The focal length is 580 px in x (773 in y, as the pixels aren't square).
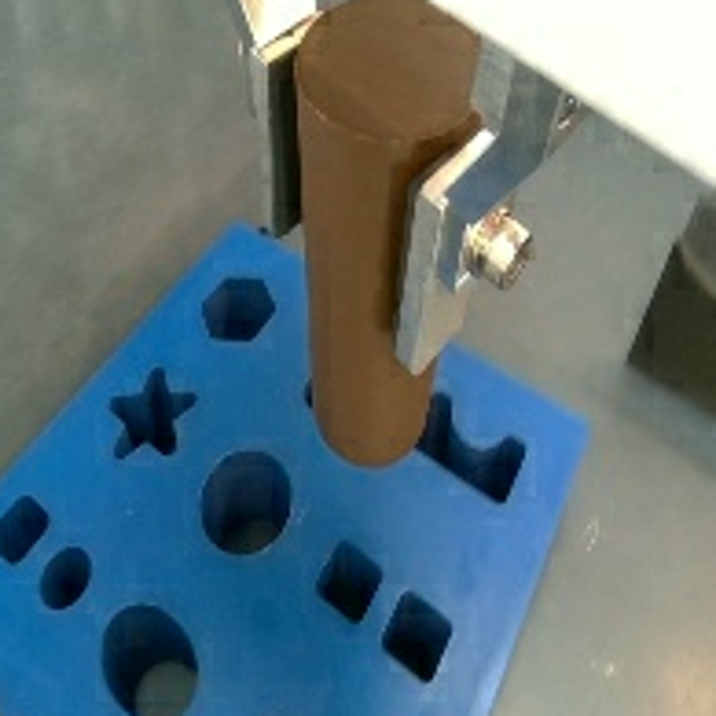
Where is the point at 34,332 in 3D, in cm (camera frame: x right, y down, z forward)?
(-19.4, -1.2, 33.2)

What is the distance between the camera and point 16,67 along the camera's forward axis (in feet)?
1.097

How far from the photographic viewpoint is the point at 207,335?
0.317 m

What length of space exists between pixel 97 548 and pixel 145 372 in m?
0.080

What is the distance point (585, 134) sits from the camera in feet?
1.682

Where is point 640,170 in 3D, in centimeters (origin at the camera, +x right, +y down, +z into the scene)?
(22.9, -11.4, 48.4)

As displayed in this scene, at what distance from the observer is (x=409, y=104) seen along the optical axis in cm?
12.9

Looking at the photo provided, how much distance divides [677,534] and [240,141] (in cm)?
34.0

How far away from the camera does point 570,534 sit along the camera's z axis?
0.314 metres

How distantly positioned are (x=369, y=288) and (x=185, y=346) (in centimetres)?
18.8

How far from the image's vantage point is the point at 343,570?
0.263 m

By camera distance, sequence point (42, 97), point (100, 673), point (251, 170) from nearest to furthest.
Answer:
point (100, 673) → point (42, 97) → point (251, 170)

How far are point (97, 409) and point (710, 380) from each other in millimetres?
346

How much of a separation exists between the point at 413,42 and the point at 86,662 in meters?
0.211

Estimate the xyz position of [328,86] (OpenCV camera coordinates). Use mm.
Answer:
(-7, -45, 129)

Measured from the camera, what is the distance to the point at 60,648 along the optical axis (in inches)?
8.86

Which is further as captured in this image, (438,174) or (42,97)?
(42,97)

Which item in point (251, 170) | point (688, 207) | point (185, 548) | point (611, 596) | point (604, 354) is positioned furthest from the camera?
point (688, 207)

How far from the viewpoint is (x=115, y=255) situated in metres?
0.364

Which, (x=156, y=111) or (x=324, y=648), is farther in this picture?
(x=156, y=111)

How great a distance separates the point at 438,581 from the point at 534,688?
0.072m

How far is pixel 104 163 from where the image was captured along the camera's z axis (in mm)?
363

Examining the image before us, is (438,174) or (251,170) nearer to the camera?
(438,174)
